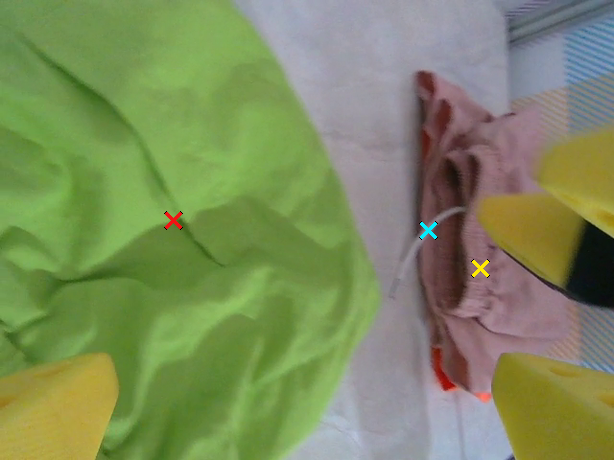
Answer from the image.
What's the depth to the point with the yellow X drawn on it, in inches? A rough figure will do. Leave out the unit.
14
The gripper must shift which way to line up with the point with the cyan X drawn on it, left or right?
right
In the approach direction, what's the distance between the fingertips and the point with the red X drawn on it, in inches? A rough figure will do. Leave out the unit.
4
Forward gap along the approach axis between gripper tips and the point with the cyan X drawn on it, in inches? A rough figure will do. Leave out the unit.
10
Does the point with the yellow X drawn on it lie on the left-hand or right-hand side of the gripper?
right
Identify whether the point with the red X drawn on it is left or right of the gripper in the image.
left
